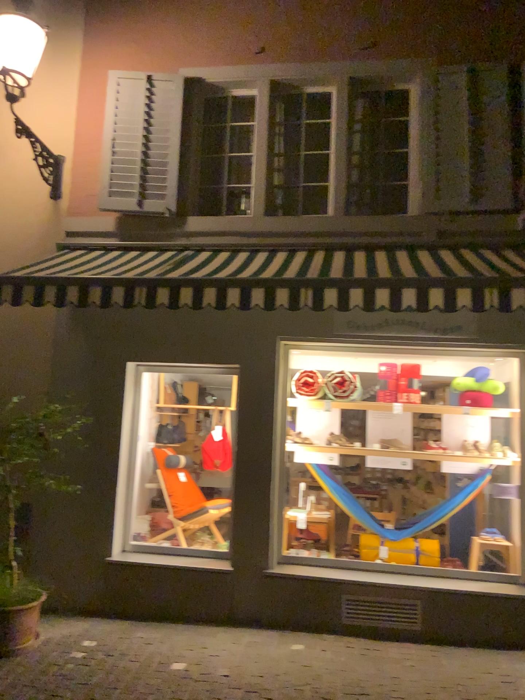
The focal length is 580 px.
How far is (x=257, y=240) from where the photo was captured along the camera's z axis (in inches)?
191

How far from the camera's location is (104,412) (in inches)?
196

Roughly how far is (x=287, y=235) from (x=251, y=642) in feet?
10.7

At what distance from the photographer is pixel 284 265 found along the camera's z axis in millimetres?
4285

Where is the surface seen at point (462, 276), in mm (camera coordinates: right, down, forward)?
(1339, -442, 3879)

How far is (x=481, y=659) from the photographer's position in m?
4.30

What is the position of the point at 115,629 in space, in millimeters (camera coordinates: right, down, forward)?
(-1149, 2247, 4559)

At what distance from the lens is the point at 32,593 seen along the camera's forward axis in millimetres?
4285

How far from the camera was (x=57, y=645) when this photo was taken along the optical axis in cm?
425

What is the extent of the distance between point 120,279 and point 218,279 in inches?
28.1

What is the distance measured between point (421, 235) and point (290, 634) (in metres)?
3.43

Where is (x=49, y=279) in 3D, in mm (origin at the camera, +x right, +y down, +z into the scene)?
(-1547, -463, 4238)

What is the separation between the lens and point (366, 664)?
13.2 ft

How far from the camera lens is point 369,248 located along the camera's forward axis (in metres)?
4.49

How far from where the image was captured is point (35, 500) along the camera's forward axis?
15.2 ft
